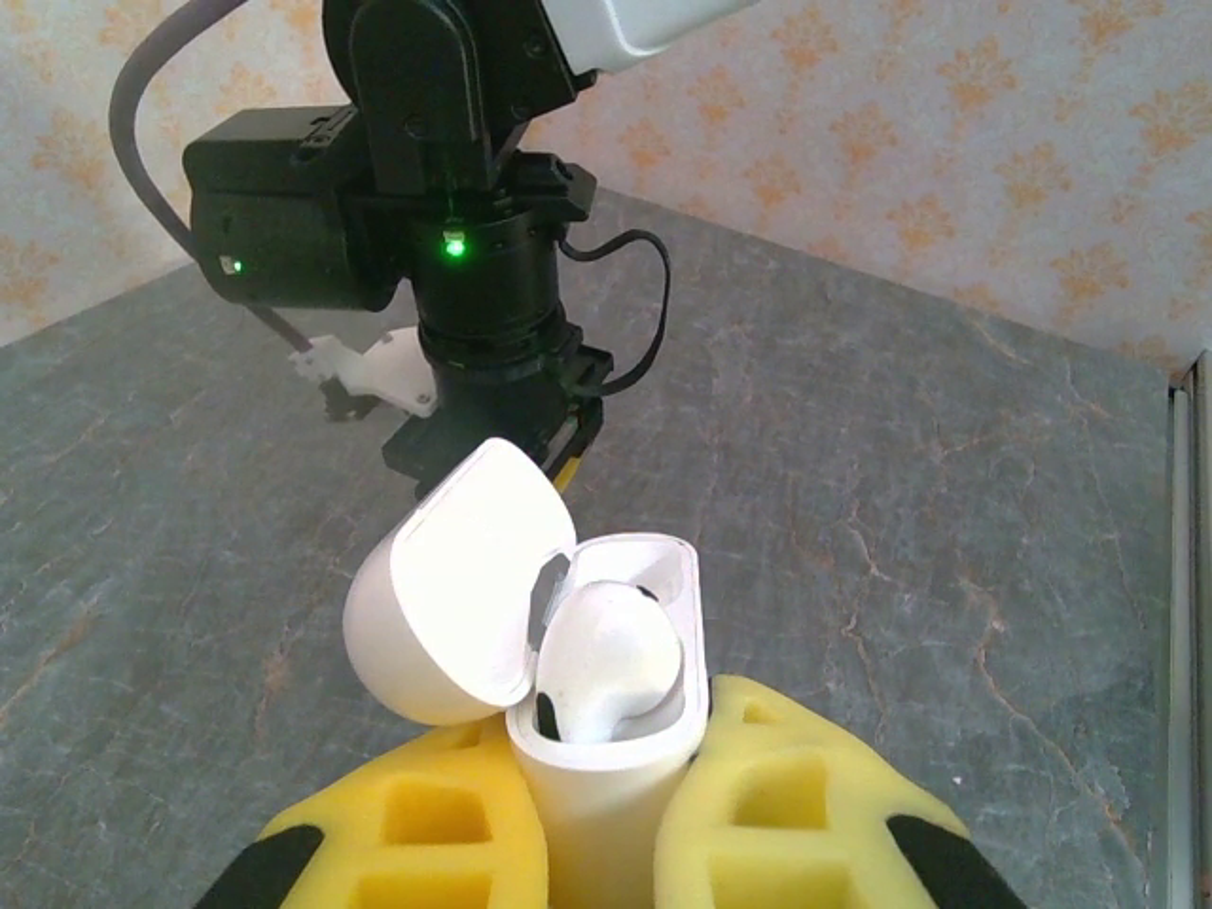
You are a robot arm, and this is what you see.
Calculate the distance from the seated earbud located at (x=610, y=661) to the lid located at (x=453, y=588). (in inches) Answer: 0.7
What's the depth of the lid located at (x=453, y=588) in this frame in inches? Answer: 3.0
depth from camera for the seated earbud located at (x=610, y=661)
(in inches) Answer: 2.9
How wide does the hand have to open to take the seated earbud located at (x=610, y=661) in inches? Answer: 0.6
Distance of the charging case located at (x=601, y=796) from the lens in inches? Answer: 2.8
